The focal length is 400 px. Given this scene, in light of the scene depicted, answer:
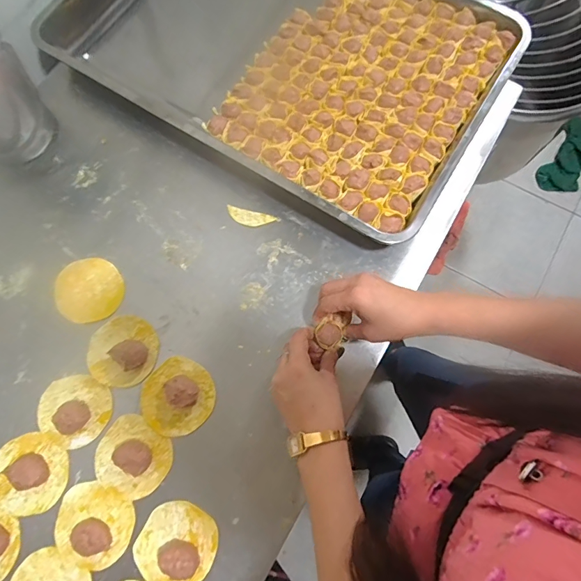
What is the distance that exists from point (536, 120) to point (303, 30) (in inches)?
20.25

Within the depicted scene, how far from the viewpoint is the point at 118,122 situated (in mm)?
566

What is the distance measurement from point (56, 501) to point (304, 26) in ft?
2.196

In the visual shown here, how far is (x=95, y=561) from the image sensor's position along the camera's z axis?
1.364ft

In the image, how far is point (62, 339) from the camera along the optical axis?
0.473 m

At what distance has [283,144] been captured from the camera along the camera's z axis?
0.513m

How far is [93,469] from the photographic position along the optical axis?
44.2 cm

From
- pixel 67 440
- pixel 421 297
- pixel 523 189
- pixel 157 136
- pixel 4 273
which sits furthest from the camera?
pixel 523 189

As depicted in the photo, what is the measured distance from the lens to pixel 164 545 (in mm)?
420

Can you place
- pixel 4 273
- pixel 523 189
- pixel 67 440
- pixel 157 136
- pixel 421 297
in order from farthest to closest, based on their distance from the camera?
pixel 523 189
pixel 157 136
pixel 4 273
pixel 67 440
pixel 421 297

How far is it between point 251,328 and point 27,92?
41.1cm

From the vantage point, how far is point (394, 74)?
1.770 ft

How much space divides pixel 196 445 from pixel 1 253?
0.346m

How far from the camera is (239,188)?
0.532 meters

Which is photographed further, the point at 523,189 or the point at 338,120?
the point at 523,189

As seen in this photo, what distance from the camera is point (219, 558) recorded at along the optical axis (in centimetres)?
41.6

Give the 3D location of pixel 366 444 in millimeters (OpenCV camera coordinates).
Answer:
(211, 428, 1115)

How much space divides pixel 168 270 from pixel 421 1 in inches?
20.33

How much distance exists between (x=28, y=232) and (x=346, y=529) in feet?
1.643

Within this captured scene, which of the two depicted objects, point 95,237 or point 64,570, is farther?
point 95,237

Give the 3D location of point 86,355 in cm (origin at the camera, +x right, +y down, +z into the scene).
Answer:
(-23.8, 7.6, 46.7)

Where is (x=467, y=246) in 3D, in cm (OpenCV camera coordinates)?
(58.8, -14.4, 132.8)
